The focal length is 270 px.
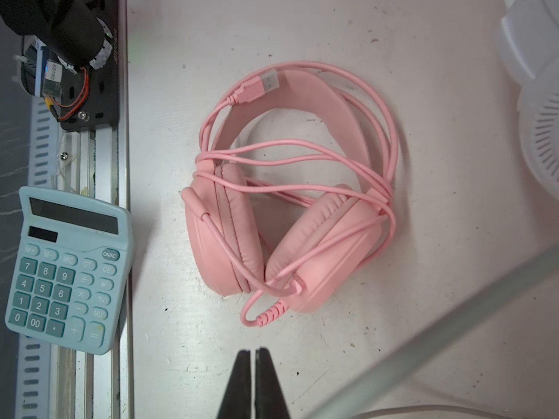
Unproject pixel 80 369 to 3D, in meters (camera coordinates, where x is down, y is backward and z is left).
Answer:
(0.158, -0.257, 0.210)

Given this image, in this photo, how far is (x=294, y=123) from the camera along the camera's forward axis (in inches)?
11.68

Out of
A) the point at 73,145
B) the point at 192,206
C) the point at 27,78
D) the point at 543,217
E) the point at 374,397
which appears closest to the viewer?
the point at 192,206

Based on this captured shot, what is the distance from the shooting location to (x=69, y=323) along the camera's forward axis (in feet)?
0.81

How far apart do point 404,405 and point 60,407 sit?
0.34 metres

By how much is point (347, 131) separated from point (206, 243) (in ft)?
0.53

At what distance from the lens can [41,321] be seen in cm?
24.6

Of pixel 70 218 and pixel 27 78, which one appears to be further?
pixel 27 78

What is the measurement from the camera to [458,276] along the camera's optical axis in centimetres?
26.4

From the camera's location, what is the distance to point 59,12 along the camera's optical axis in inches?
9.60

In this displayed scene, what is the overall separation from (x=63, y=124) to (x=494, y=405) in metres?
0.51

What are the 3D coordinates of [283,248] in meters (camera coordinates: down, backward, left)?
(0.025, -0.185, -0.002)

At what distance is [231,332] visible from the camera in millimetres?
260

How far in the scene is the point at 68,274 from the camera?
24.9 cm

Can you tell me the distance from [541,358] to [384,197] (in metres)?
0.20

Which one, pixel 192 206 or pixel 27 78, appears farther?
pixel 27 78

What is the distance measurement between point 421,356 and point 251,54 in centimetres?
34.3

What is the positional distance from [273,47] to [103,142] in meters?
0.23

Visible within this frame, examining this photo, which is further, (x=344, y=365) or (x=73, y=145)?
(x=73, y=145)

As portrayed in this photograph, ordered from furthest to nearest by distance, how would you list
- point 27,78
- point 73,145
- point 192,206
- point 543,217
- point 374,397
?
point 27,78 → point 73,145 → point 543,217 → point 374,397 → point 192,206

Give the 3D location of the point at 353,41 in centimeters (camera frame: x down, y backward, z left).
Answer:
(-17.8, -31.1, -8.2)

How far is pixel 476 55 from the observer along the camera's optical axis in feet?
0.99

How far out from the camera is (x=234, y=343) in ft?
0.85
